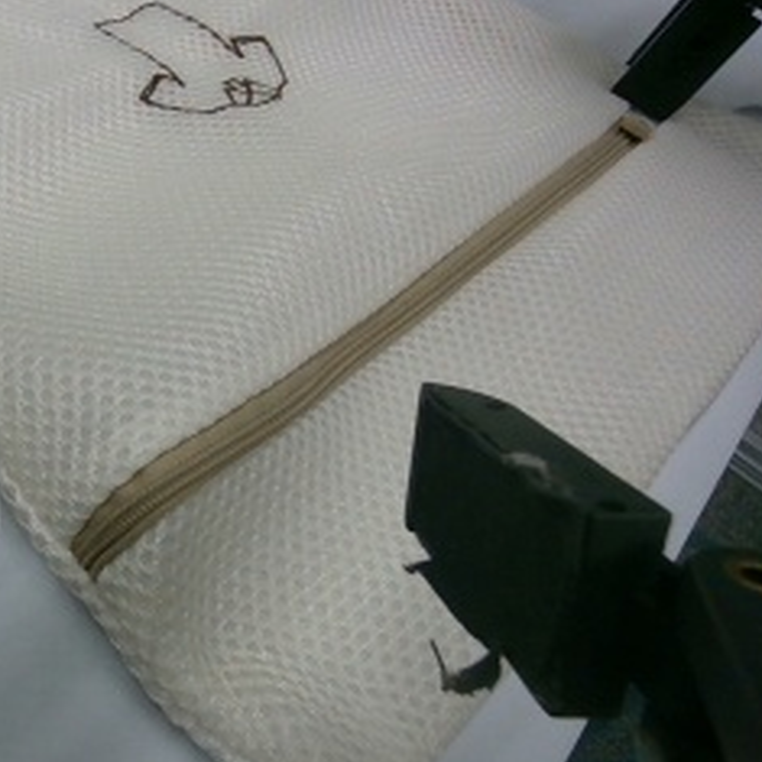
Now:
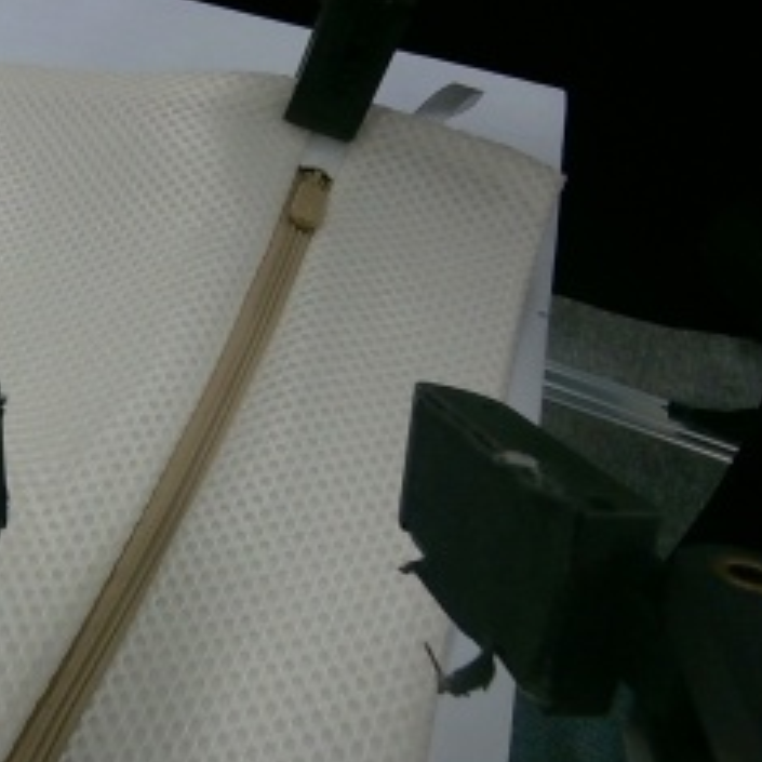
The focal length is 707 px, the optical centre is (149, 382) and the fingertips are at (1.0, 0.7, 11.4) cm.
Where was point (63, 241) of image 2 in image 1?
[418, 71]
